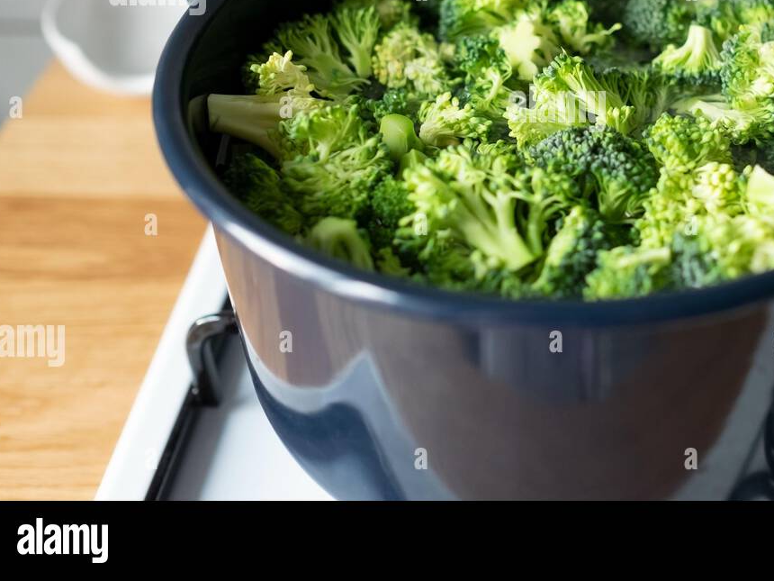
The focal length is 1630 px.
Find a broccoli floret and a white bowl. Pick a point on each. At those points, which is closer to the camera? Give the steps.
Broccoli floret: pixel (487, 204), depth ~ 47.2 cm
White bowl: pixel (115, 22), depth ~ 77.3 cm
Compare the depths: 47.2 < 77.3
Answer: broccoli floret
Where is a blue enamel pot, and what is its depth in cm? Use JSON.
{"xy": [603, 358], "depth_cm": 41.6}
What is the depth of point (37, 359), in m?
0.586
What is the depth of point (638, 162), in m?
0.483
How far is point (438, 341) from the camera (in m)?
0.416
